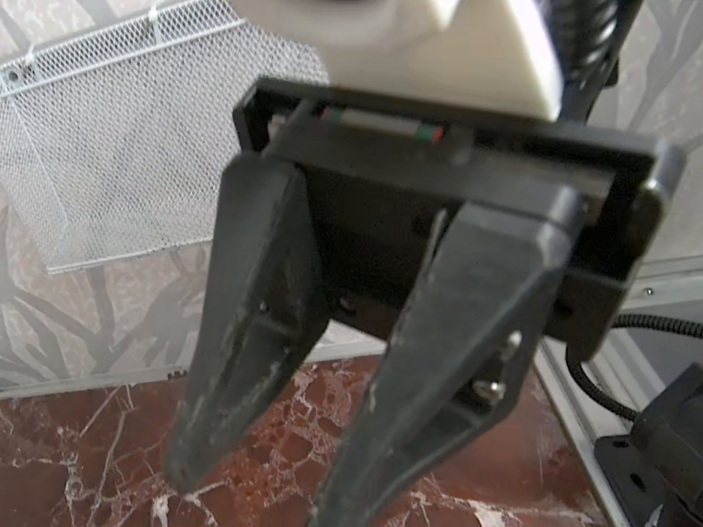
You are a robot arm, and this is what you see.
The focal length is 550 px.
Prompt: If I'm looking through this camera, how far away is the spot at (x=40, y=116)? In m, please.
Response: around 0.467 meters

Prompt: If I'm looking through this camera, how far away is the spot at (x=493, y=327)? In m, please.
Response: around 0.119 meters

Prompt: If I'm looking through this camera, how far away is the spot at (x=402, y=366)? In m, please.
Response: around 0.119 meters

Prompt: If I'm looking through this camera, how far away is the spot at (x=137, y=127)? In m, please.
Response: around 0.509 meters

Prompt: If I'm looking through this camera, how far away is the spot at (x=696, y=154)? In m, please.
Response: around 0.676 meters

